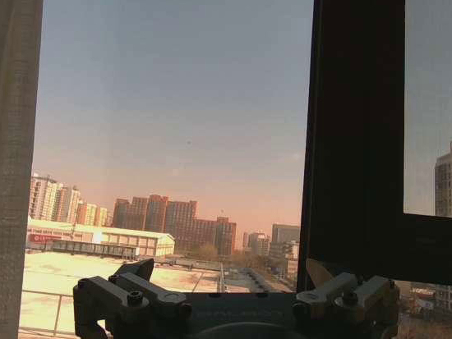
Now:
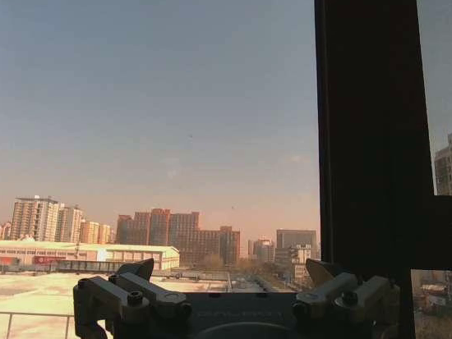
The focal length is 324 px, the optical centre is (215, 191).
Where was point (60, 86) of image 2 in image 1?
[63, 65]
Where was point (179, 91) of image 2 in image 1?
[184, 78]
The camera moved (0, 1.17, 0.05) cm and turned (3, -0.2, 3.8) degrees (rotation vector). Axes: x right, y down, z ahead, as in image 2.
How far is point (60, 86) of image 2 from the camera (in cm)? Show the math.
Match in image 1: (63, 65)
Lens distortion: small
Without the rotation = (63, 65) rotated by (-3, 0.2, -3.8) degrees = (60, 94)
Parallax in y = 94 - 86 = 8 px, too small to triangulate
Depth by eye ~ 50.0 cm
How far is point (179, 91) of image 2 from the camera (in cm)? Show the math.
Match in image 1: (184, 78)
Lens distortion: small
Without the rotation = (184, 78) rotated by (-3, 0.2, -3.8) degrees = (179, 99)
Parallax in y = 99 - 91 = 8 px, too small to triangulate
Depth by eye ~ 50.1 cm
